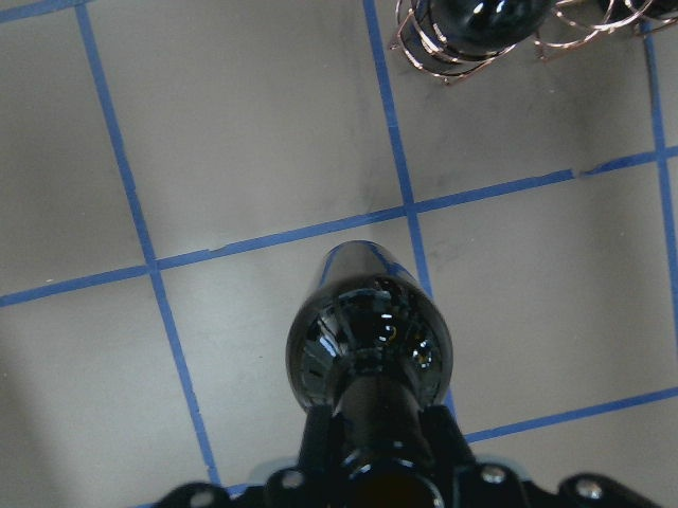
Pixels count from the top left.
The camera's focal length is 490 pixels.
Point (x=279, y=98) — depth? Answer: About 43.2 cm.
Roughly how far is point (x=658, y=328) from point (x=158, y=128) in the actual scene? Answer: Around 50.9 cm, point to point.
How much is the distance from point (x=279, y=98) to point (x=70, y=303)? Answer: My estimate is 27.1 cm.
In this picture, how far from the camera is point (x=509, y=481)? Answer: Approximately 11.1 cm.
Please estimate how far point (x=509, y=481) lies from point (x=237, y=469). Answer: About 43.6 cm, straight-line.
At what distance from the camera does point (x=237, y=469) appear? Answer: The depth is 48.8 cm.
